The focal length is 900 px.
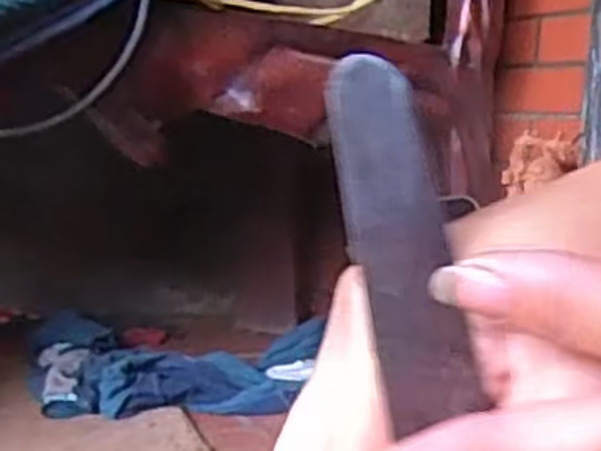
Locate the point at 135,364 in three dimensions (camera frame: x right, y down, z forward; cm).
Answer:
(-18.7, 16.7, 118.4)

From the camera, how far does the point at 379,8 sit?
1.112 meters

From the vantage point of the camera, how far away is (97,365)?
1.227 m

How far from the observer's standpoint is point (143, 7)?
872 millimetres

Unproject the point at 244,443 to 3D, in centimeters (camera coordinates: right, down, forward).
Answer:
(-5.3, 24.4, 106.3)

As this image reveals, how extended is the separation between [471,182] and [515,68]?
191 mm

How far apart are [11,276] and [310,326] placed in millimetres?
538

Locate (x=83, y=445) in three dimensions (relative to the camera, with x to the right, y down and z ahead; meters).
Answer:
(-0.215, 0.231, 1.046)

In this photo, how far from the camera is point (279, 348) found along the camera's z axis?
131.5 cm

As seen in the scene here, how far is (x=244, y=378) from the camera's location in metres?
1.194

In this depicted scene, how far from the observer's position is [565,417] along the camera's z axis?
148mm

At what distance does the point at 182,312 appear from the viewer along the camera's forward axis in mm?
1734

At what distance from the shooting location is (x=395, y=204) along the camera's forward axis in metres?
0.172

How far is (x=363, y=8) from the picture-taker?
106.9 centimetres
